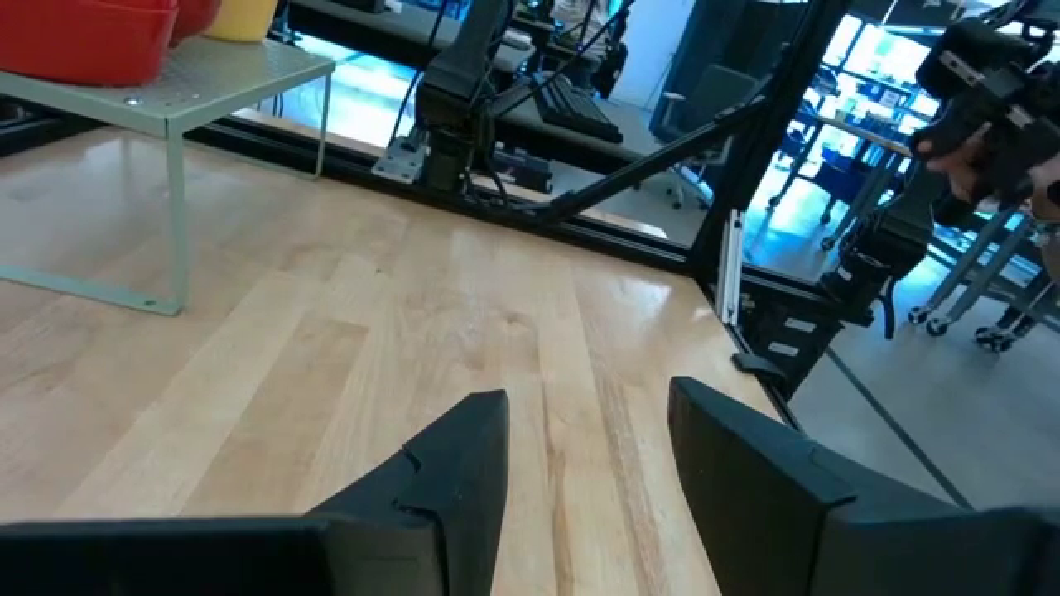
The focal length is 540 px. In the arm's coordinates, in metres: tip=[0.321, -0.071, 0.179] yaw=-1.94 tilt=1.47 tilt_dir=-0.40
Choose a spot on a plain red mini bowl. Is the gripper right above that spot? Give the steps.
Plain red mini bowl: at (86, 42)
Going straight down, the gripper lands: below the picture
Offset right in the picture ≈ -0.258 m
Offset up in the picture ≈ 0.223 m
Picture right, in the arm's axes = (cos(yaw), sin(yaw)) = (cos(-1.94), sin(-1.94)) = (-0.361, -0.933)
Picture up, in the arm's axes = (-sin(yaw), cos(yaw)) = (0.933, -0.361)
Move = offset right · picture right + offset up · picture up = -0.258 · (-0.361, -0.933) + 0.223 · (0.933, -0.361) = (0.301, 0.160) m
Target = tip + move = (0.321, -0.071) + (0.301, 0.160) = (0.622, 0.089) m
Length of the move = √(0.301² + 0.160²) = 0.341 m
Lined up (within 0.02 m)? 0.341 ≥ 0.02, so no
